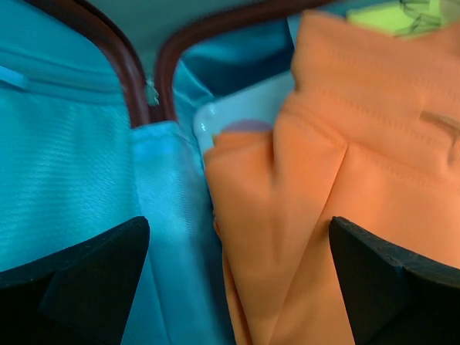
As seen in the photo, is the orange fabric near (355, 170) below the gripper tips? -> No
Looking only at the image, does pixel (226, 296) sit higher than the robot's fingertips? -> No
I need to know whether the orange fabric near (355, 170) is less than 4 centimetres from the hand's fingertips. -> No
